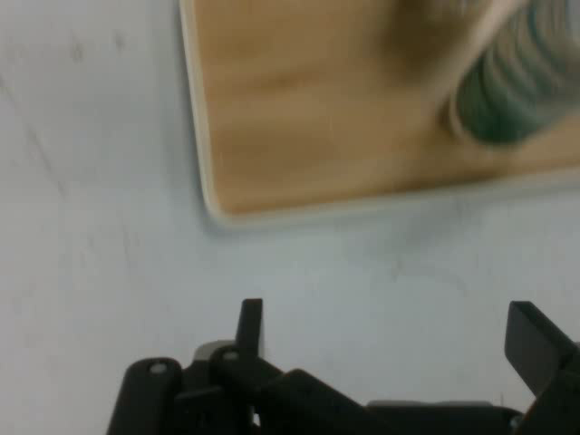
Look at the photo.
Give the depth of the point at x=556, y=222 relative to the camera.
approx. 39.0cm
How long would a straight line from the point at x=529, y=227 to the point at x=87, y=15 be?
approx. 36.3cm
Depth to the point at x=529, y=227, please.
approx. 39.0cm
